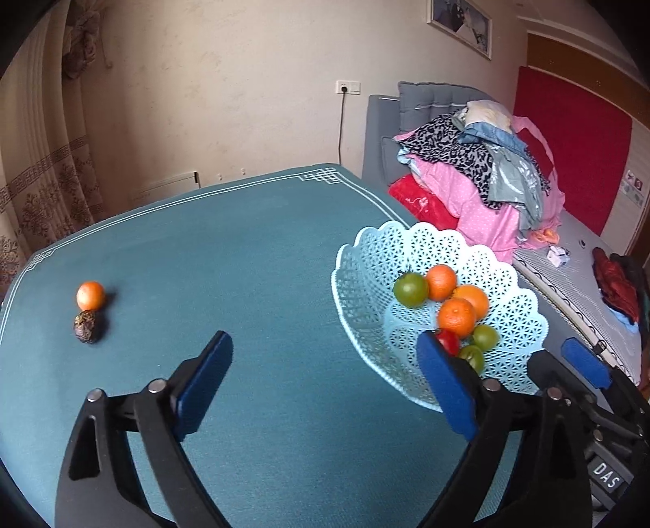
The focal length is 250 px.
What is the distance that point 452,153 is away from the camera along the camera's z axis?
3.614 ft

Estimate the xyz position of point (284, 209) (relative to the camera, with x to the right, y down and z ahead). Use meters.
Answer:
(-0.059, -0.089, 0.377)

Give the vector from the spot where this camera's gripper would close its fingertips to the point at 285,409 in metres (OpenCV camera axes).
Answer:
(-0.028, 0.074, 0.037)

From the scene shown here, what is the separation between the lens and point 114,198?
0.993 m

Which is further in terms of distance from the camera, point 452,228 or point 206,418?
point 452,228

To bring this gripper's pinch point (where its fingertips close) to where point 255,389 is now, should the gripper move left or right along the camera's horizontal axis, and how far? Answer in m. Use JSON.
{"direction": "left", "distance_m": 0.053}

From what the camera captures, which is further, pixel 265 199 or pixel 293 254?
pixel 265 199

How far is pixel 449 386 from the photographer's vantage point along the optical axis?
0.075m

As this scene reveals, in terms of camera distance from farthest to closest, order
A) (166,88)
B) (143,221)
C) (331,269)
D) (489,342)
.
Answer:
1. (166,88)
2. (143,221)
3. (331,269)
4. (489,342)

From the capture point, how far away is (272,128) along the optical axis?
1.247 metres

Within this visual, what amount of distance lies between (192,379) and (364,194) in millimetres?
395

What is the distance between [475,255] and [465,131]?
1166mm

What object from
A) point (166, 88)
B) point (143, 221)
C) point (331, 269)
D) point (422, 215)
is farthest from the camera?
point (422, 215)

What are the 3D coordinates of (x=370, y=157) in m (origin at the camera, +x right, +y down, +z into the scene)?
(0.326, -0.750, 1.570)

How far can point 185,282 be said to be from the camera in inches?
10.09

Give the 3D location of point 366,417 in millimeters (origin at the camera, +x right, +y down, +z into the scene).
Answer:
(33, 115, 164)

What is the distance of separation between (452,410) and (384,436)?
0.114 m

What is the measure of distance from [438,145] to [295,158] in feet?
2.895

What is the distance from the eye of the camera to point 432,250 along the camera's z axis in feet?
0.885

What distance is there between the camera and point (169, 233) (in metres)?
0.323

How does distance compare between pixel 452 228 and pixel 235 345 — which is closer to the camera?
pixel 235 345

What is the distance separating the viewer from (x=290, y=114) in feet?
4.070

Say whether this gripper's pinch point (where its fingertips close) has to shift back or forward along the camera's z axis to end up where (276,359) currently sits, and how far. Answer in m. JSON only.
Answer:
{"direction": "forward", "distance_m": 0.069}

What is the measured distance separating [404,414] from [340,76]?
1.643 meters

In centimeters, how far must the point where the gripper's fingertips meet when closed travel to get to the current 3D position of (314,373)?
8.1

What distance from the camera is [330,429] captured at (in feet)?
0.515

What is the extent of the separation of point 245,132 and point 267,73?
36.6cm
